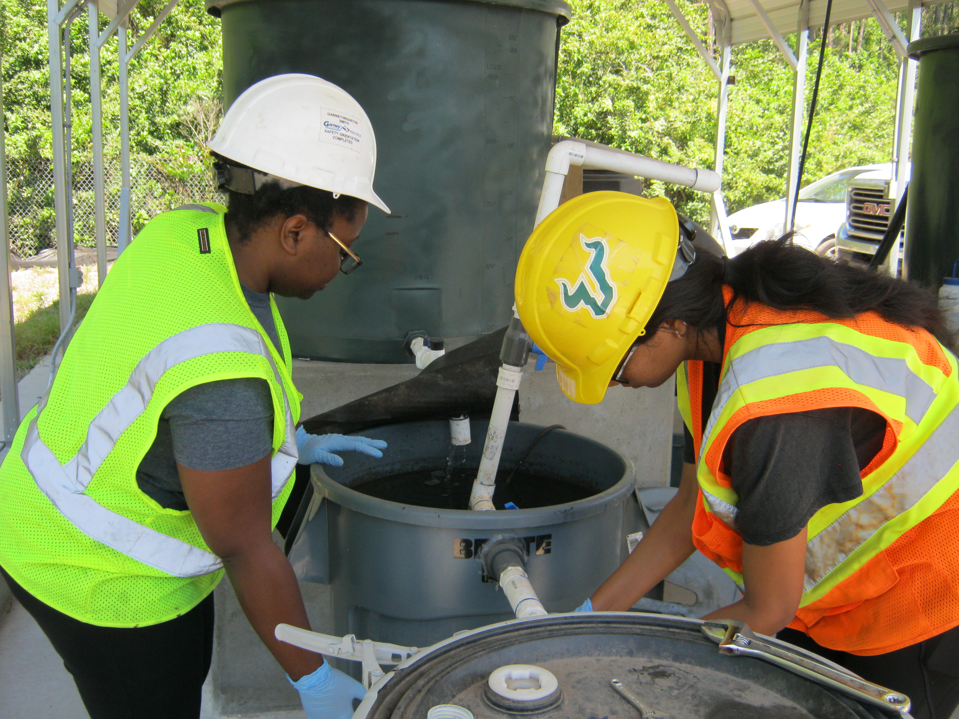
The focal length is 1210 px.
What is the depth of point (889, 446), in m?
1.558
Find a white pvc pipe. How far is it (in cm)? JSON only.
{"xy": [495, 437], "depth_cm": 212.6}
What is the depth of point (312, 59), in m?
2.619
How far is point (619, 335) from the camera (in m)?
1.645
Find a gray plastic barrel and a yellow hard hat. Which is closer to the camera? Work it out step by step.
Gray plastic barrel: at (442, 544), depth ~ 190.2 cm
Yellow hard hat: at (595, 284), depth ~ 163.7 cm
Comparison: 163.7 < 190.2
Closer: yellow hard hat
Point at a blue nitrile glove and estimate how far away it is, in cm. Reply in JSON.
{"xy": [333, 445], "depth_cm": 222.7}
